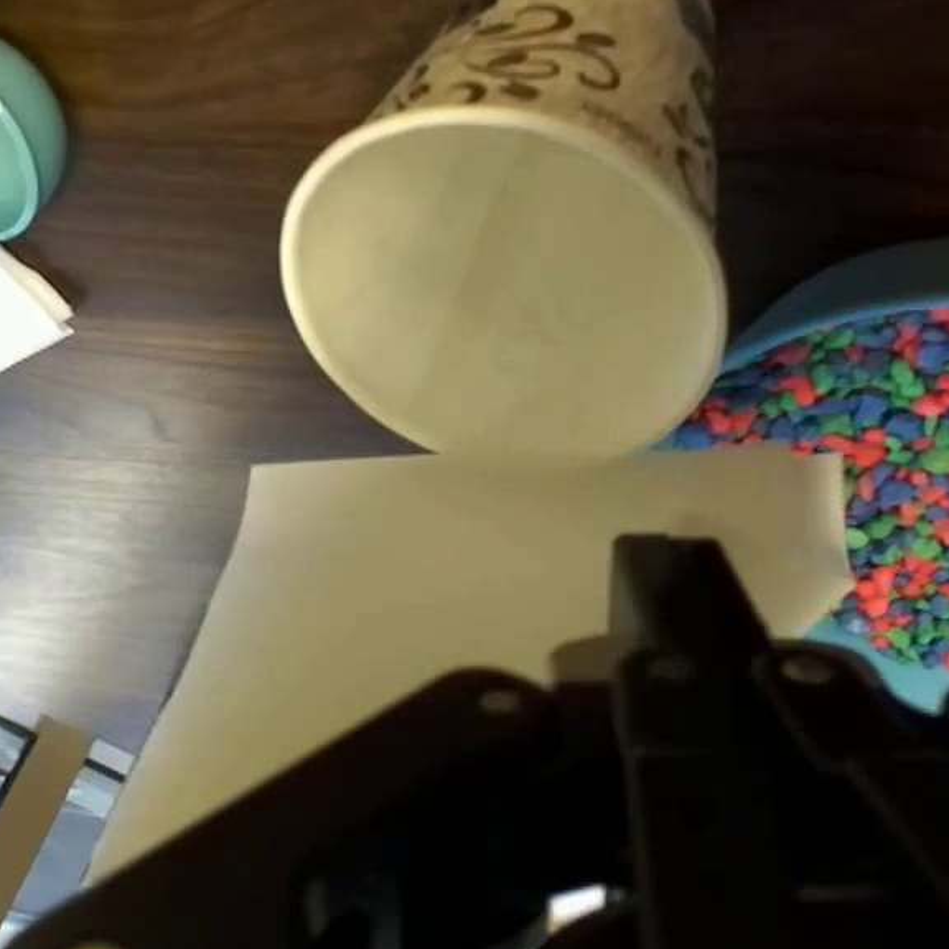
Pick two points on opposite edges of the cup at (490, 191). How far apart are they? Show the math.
Real size: about 7.9 cm
Edges: (291, 201), (714, 181)
Size in pixels = sqrt((714 - 291)^2 + (201 - 181)^2) = 423 px
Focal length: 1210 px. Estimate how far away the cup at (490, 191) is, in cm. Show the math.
Distance from the camera = focal length * real size / size in pixels = 1210 * 7.9 / 423 = 22.6 cm
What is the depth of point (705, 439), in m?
0.336
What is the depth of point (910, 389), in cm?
31.7
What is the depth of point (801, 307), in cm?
30.0
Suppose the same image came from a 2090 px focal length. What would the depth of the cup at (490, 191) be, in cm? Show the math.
Distance from the camera = focal length * real size / size in pixels = 2090 * 7.9 / 423 = 39.0 cm
